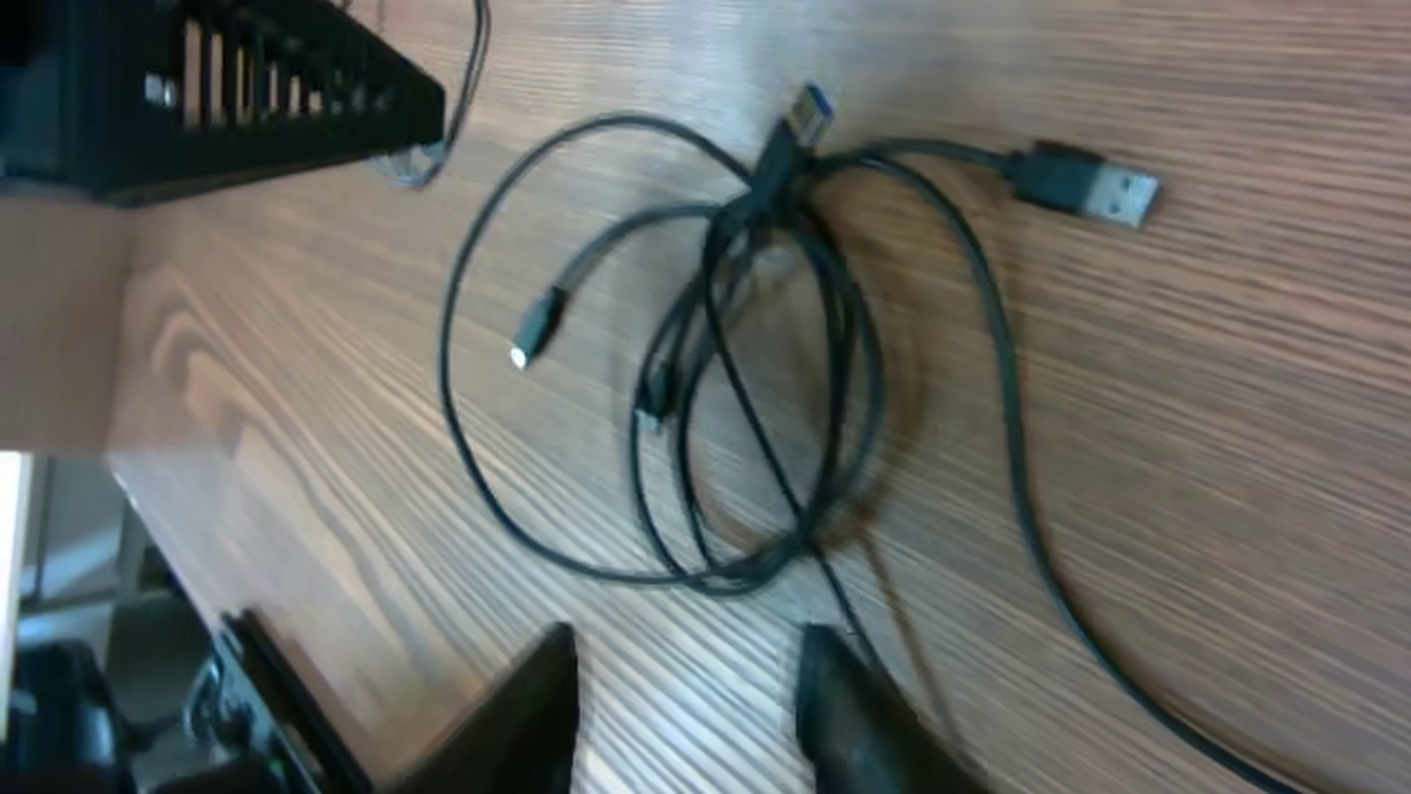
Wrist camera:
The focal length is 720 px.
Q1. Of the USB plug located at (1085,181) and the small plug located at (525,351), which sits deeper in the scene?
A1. The small plug, it's more distant.

